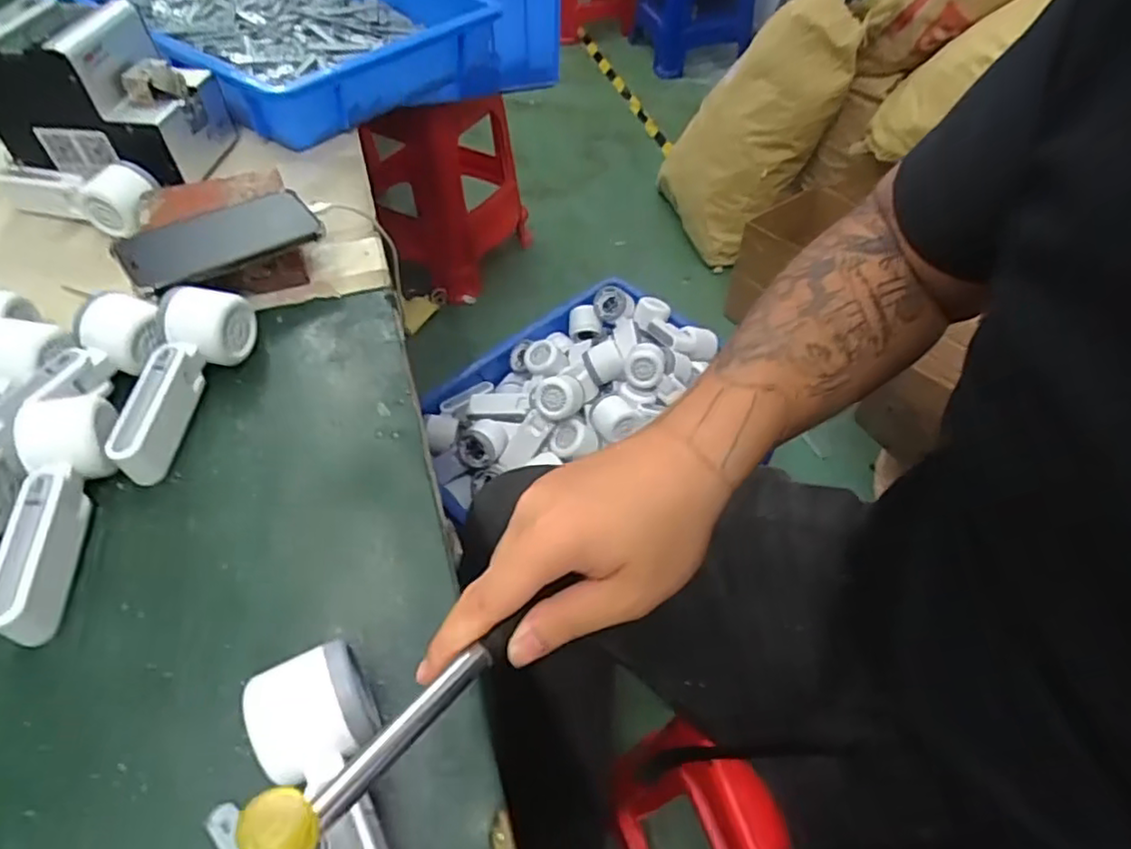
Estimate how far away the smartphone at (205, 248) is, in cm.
57.4
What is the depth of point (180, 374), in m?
0.474
